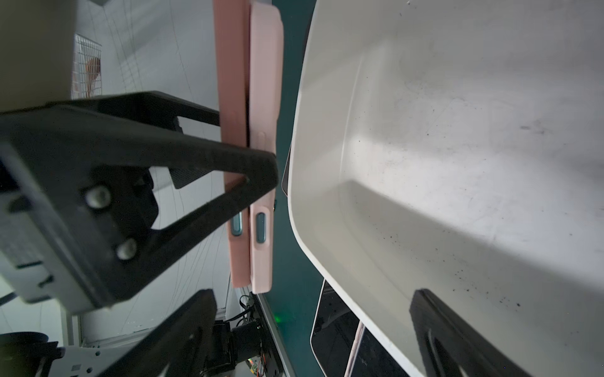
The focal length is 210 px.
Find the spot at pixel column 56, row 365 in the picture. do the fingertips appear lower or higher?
Higher.
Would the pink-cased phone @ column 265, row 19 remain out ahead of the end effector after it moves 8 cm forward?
No.
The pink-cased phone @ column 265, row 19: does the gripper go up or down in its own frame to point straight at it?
up
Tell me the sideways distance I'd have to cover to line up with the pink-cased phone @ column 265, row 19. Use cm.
left: 1.7
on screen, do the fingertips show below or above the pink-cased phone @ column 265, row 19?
Below.
